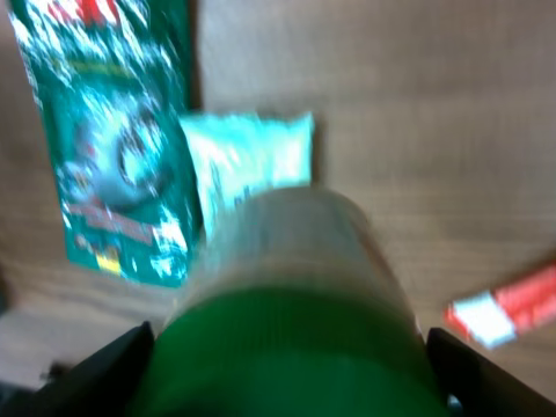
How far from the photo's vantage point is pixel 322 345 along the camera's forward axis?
0.214ft

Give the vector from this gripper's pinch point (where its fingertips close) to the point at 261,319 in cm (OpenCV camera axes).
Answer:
(-0.6, -1.4, -2.4)

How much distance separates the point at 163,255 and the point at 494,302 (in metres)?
0.234

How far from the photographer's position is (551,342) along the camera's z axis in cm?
22.9

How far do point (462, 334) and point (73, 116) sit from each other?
0.314m

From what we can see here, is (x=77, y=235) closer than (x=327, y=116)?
No

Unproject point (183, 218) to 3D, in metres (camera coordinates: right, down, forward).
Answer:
(-0.069, 0.007, 0.277)

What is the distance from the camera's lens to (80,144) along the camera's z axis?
0.932 feet

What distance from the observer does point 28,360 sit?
19.75 inches

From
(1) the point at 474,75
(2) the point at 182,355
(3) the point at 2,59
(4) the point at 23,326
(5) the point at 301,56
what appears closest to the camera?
(2) the point at 182,355

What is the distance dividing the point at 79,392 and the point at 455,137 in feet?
0.662

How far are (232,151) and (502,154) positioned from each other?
0.151 meters

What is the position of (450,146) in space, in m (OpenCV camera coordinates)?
(0.095, -0.034, 0.204)

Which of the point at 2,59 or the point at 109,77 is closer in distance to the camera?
the point at 109,77

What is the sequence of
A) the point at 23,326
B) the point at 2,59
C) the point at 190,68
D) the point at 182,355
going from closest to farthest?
1. the point at 182,355
2. the point at 190,68
3. the point at 2,59
4. the point at 23,326

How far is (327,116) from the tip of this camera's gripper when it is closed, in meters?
0.158

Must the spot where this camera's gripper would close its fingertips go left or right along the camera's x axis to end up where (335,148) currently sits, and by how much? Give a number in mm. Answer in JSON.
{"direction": "right", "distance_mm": 33}

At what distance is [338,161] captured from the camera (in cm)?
23.1

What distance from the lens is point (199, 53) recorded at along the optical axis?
0.773 feet

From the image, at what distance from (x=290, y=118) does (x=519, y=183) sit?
0.134 meters

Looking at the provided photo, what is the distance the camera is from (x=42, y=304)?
1.408 feet

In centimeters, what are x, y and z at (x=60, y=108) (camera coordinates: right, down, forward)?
(-15.8, -7.3, 27.6)

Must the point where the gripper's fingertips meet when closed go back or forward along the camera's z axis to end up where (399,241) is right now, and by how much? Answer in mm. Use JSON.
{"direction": "forward", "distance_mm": 144}

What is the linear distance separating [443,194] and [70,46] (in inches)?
10.07

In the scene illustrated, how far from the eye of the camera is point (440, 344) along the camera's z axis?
8.4cm

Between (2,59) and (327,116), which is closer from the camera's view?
(327,116)

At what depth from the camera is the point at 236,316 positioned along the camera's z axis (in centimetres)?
7.2
